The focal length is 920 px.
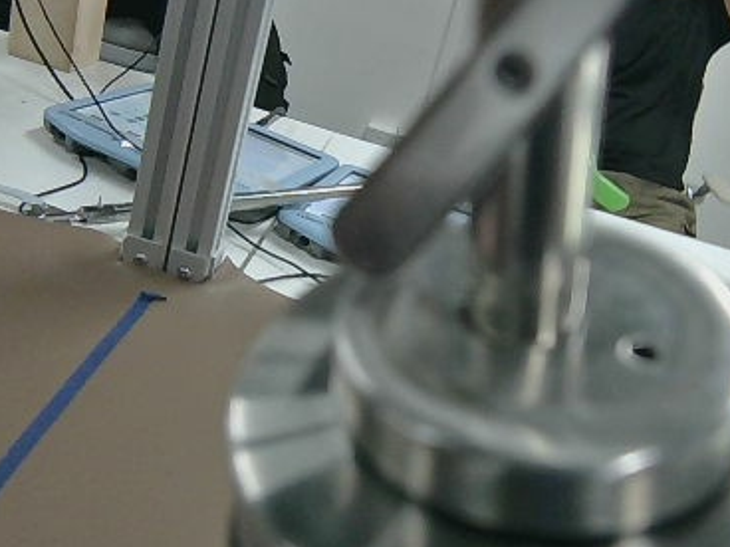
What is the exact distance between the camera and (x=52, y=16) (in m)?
1.270

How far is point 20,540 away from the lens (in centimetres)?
43.5

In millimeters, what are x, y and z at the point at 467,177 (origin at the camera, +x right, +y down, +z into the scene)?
(13, -12, 114)

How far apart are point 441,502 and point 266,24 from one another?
1.703 feet

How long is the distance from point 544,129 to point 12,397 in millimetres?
465

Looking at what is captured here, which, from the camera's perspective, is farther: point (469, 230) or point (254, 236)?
point (254, 236)

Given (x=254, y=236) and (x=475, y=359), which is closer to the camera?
(x=475, y=359)

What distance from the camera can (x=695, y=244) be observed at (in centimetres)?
132.5

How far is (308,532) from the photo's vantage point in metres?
0.118

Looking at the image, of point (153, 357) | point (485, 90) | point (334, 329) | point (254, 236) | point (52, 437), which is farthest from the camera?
point (254, 236)

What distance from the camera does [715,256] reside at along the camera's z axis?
1292 millimetres

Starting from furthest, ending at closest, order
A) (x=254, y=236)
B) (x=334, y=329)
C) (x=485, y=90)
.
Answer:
(x=254, y=236) > (x=334, y=329) > (x=485, y=90)

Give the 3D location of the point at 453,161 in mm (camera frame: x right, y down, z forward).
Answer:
(11, -14, 114)

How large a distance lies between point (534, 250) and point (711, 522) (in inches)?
1.61

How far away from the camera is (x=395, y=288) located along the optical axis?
0.456 feet

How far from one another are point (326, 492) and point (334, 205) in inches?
36.11

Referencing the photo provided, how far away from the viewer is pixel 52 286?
2.034 ft

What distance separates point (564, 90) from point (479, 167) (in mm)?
14

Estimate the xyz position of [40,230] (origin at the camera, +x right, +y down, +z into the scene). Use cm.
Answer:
(-23.5, -3.1, 67.7)

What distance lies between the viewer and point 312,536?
4.63 inches

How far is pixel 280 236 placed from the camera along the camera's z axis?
3.264ft

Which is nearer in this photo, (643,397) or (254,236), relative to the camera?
(643,397)

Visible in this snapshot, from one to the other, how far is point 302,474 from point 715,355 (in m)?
0.058
